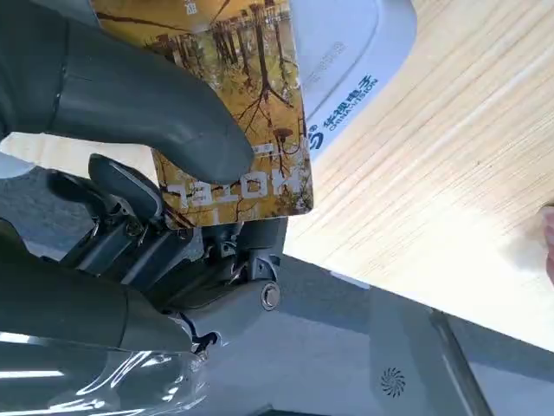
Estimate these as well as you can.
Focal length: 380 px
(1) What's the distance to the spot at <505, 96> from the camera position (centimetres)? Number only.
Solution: 16.2
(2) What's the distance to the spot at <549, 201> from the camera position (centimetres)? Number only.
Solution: 23.1
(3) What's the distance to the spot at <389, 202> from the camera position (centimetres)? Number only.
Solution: 20.3
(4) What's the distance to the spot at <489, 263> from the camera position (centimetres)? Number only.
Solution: 28.2
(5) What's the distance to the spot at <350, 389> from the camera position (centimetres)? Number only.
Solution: 221.2
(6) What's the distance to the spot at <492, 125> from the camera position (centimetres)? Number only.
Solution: 17.3
